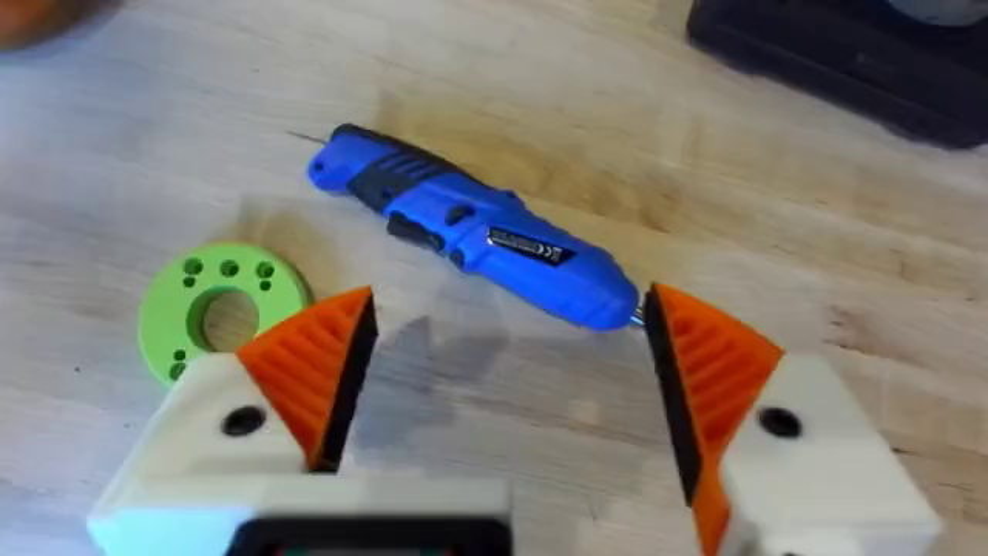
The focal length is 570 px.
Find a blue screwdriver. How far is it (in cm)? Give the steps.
Location: (470, 224)
Opposite edges: (461, 270), (501, 190)
Size in the image = √((501 − 461)² + (270 − 190)²) = 89 px
Physical size ≈ 5.2 cm
Distance from the camera = focal length × physical size ÷ size in the image = 570 × 5.2 ÷ 89 = 33.3 cm
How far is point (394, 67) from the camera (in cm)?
37.2
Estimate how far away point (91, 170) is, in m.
0.335
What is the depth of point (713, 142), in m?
0.391
